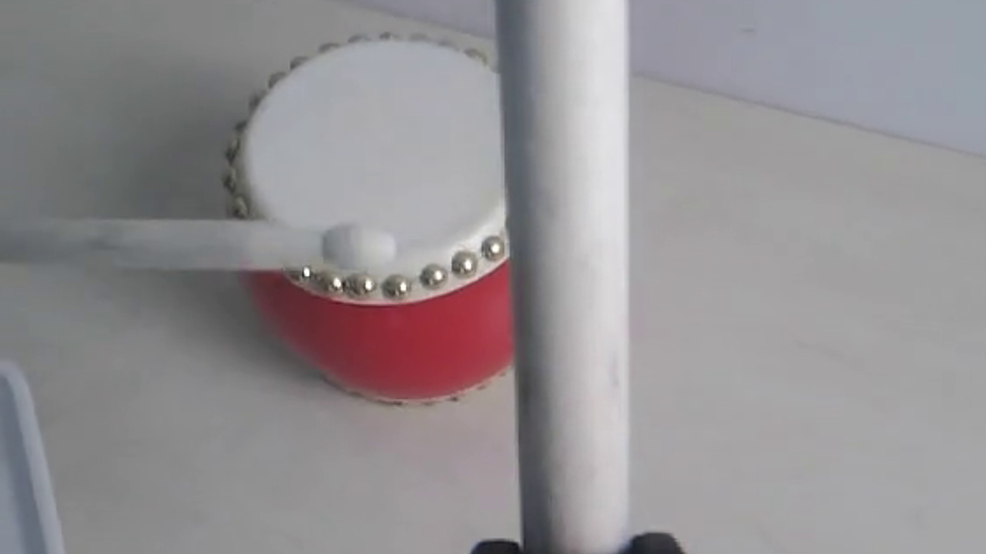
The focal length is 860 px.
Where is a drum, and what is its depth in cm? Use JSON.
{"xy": [373, 138], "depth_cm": 31.9}
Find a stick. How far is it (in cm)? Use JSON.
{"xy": [565, 32], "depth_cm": 8.5}
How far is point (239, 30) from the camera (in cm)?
48.9
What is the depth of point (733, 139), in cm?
45.8
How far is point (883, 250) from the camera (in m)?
0.429
